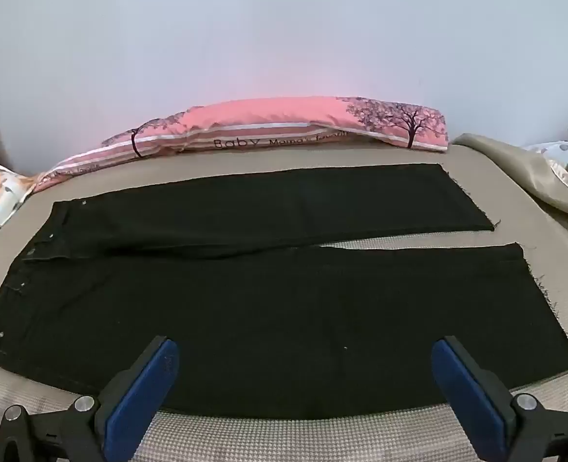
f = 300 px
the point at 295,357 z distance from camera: 237 millimeters.
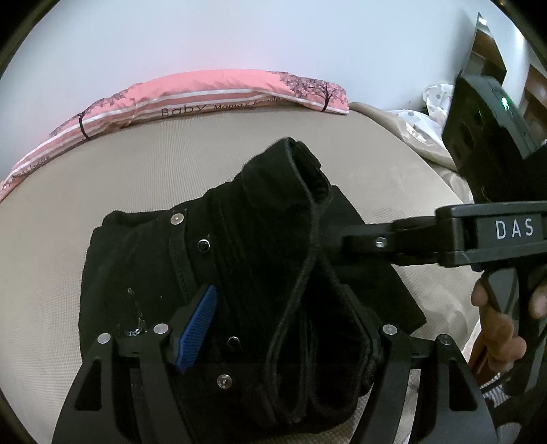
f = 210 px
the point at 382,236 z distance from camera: 85 millimeters.
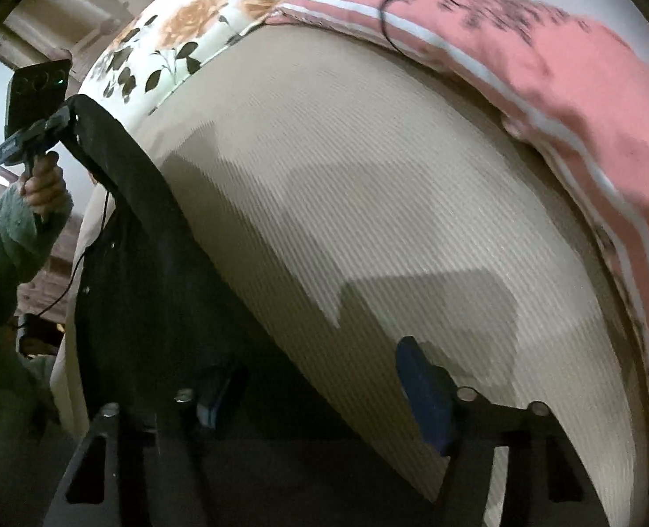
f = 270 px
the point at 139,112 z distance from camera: 420 millimeters.
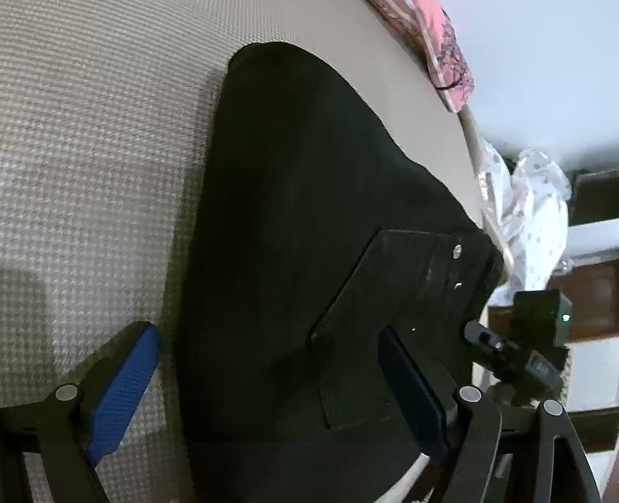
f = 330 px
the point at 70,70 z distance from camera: 89 millimeters.
